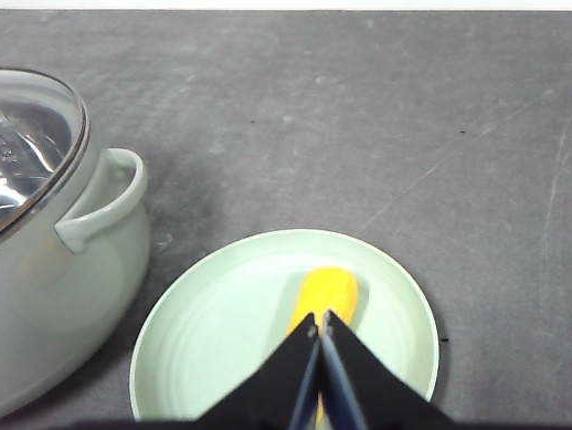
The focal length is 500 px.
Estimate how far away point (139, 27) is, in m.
0.763
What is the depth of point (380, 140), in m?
0.511
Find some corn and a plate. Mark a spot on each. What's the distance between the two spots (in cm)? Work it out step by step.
Corn: at (328, 294), depth ≈ 33.3 cm
Plate: at (213, 329), depth ≈ 36.4 cm
Gap in the image plane ≈ 8.9 cm
Depth gap = 36.4 − 33.3 = 3.1 cm
Distance = √(gap in the image plane² + depth gap²) = √(8.9² + 3.1²) = 9.4 cm
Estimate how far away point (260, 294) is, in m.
0.382
